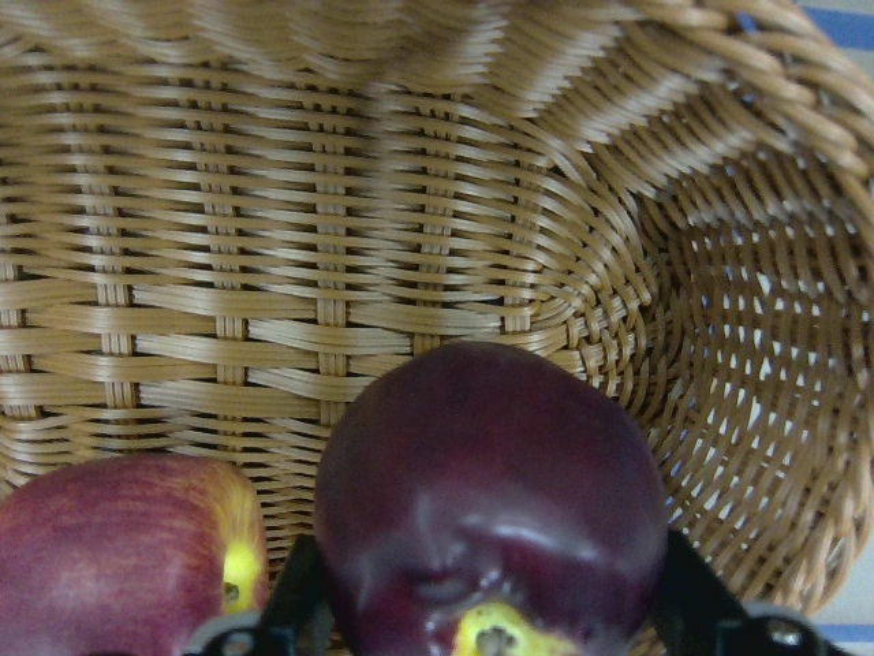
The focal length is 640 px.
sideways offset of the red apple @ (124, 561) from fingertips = left 8.8 cm
